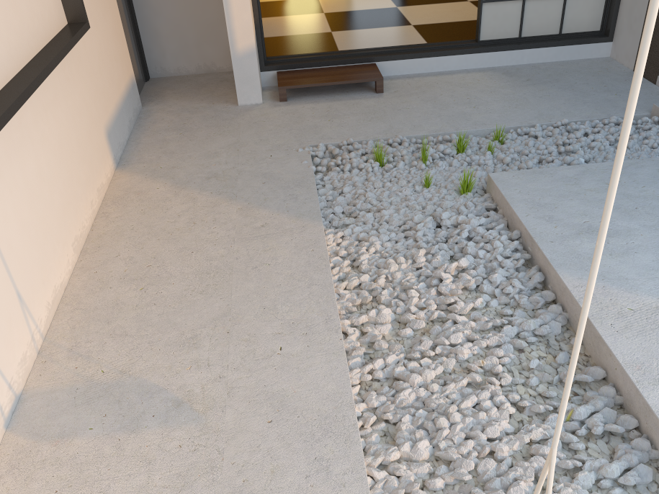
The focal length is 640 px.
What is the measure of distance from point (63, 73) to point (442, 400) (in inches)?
87.4

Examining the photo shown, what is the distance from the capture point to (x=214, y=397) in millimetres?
1999

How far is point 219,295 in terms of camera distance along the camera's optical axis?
8.15 feet

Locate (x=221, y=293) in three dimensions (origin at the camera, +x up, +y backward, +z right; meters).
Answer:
(-0.18, -2.50, -0.42)

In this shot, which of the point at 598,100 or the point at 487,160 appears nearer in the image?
the point at 487,160

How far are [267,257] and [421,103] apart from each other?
198cm

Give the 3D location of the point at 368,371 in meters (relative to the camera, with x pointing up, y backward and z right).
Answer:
(-0.42, -2.13, 0.13)

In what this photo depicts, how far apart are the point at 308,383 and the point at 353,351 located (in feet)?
0.76

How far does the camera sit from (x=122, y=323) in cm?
237

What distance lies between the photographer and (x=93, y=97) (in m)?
3.37

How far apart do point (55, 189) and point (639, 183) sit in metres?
2.56

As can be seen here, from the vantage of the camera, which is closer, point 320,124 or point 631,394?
point 631,394

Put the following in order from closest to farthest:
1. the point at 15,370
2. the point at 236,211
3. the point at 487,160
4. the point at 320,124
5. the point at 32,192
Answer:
1. the point at 15,370
2. the point at 32,192
3. the point at 236,211
4. the point at 487,160
5. the point at 320,124

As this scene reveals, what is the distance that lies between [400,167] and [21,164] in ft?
5.99

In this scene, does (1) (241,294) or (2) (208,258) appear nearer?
(1) (241,294)

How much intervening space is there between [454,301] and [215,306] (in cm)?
91

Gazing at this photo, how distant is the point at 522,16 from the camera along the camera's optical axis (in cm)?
471

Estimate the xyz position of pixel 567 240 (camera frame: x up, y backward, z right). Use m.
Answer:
(0.03, -2.56, 0.96)

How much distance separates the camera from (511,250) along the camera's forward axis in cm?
268

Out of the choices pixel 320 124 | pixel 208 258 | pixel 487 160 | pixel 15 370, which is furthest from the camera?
pixel 320 124

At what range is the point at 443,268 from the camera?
2.55 meters

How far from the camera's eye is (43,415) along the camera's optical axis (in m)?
1.97

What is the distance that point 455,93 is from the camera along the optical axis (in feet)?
14.2
